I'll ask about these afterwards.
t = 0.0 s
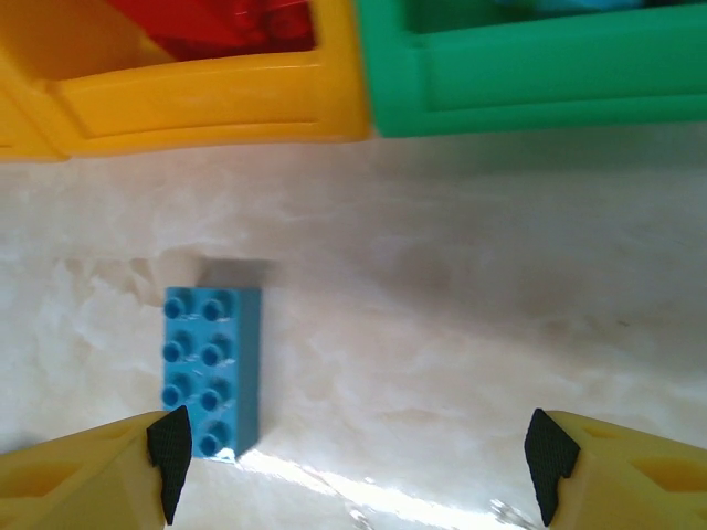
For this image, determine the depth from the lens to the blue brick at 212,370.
15.9 cm.
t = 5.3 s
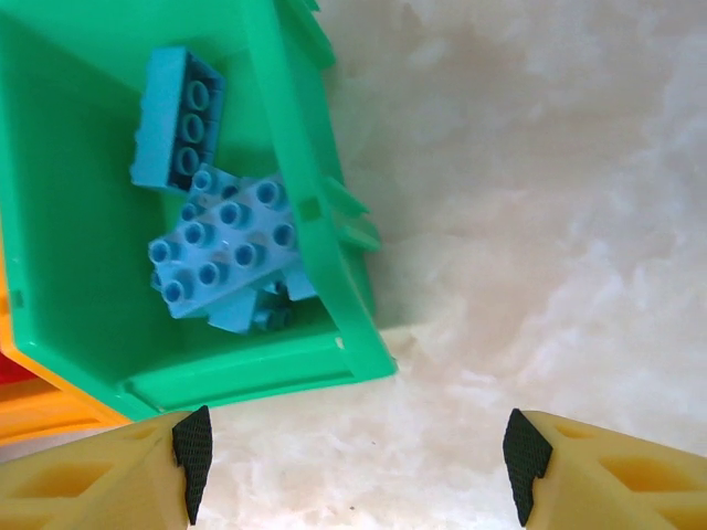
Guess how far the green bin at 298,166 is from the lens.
12.3 cm.
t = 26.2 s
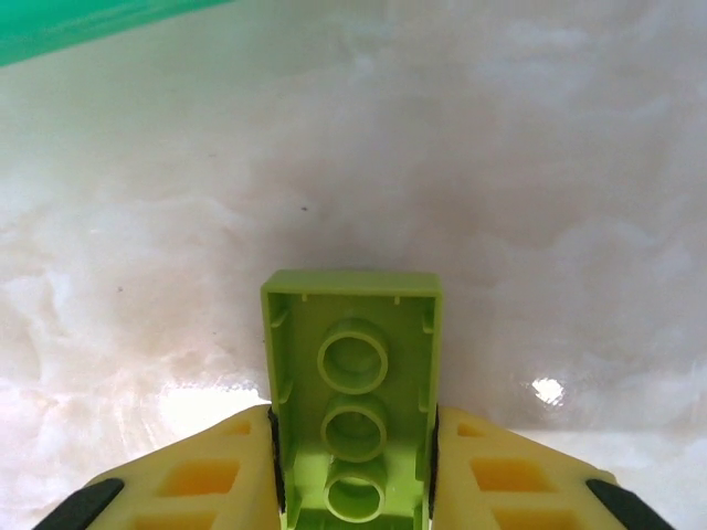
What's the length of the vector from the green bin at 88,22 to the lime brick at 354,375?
8.7 cm.
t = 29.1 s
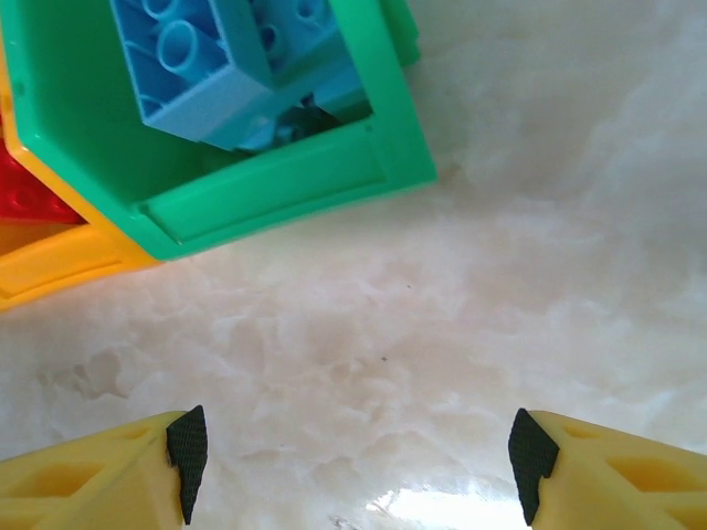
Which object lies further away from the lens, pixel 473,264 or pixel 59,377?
Pixel 59,377.
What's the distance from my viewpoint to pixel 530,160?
15.4 cm.
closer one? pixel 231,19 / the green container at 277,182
Pixel 231,19.
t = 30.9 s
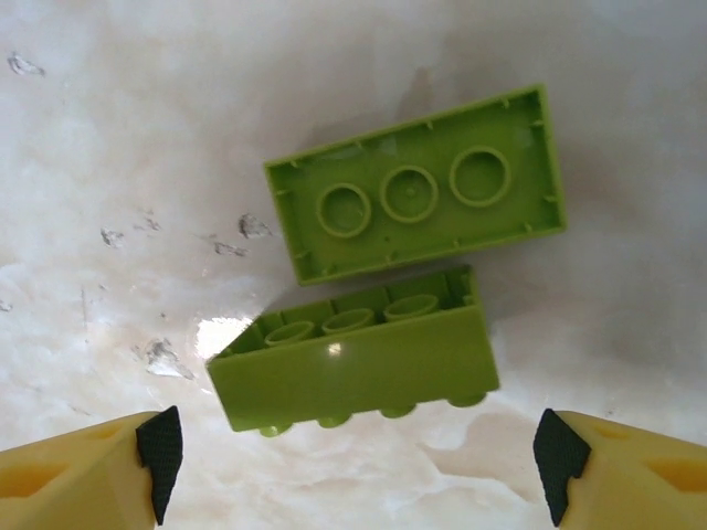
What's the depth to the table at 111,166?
12.7 cm.
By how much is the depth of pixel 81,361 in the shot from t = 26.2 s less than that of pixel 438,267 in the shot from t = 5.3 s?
8.2 cm.
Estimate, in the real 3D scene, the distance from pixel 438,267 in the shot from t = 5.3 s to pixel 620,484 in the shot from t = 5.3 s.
13.1 cm.
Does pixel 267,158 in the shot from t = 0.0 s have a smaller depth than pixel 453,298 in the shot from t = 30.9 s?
No.
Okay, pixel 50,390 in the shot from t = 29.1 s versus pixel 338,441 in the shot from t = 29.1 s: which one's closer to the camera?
Pixel 338,441 in the shot from t = 29.1 s.
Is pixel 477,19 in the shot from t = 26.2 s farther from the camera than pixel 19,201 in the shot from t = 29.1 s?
No.
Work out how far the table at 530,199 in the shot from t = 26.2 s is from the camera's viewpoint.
8.5 cm.
